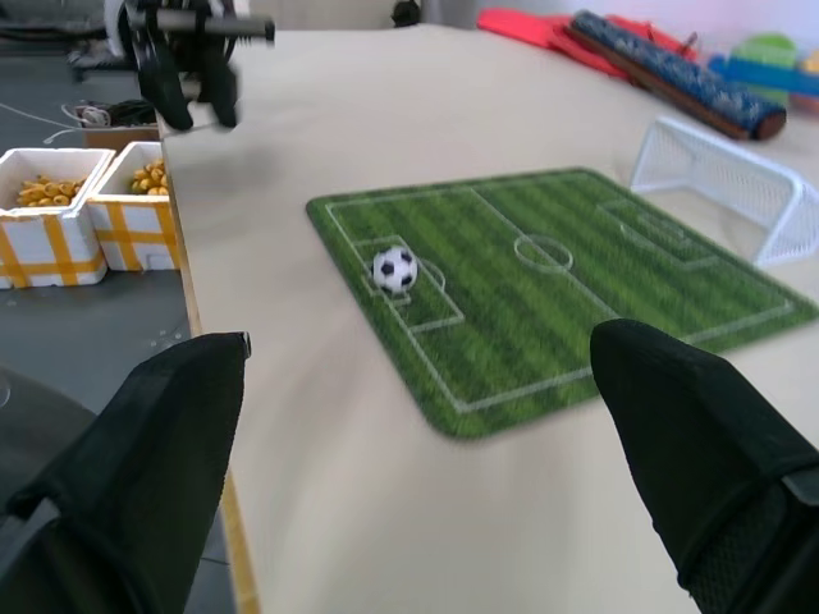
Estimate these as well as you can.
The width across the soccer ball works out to 0.022 m.
